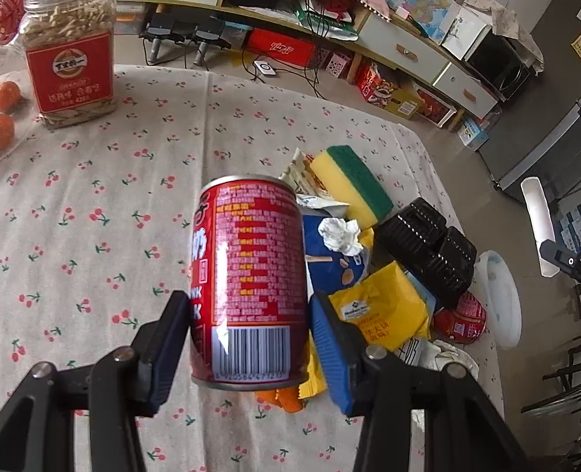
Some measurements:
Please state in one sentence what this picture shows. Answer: The picture shows a gripper with blue fingertips holding a red can over a patterned tablecloth, beside a pile of wrappers and other small items.
The spot at pixel column 237, row 48 farther than the red can at column 248, row 278 by? A rough figure will do. Tell me briefly. Answer: 849mm, approximately.
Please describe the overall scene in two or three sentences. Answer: A gripper with blue fingertips holds a shiny red can above a table covered with a pale, red-patterned cloth. To the right lies a pile of assorted items, including a yellow and green sponge, a yellow wrapper, crumpled white material and a black plastic object. A clear jar with a red label stands at the upper left, and boxes and drawers are visible in the background.
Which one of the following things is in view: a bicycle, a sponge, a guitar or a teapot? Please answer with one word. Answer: Sponge
